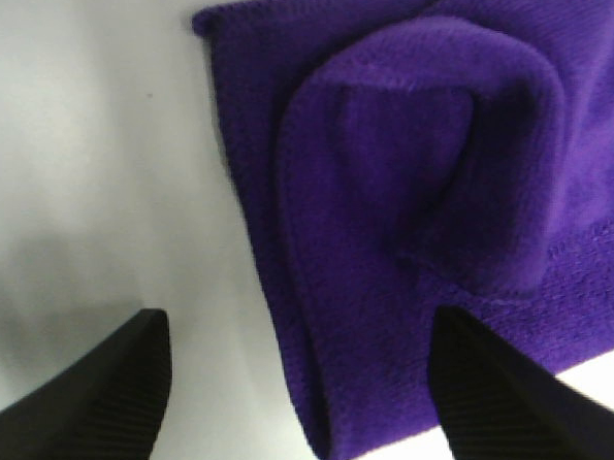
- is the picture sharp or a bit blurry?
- a bit blurry
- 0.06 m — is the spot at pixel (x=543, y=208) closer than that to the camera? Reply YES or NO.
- NO
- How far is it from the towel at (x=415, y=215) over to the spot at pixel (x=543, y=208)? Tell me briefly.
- Estimated: 0.031 m.
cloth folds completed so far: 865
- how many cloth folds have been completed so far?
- 865 folds
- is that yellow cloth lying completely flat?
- the cloth is actually purple, and it isn't flat since part of it is folded over.
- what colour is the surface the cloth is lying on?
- it's a pale grey or off-white.
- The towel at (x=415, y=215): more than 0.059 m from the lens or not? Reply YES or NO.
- YES
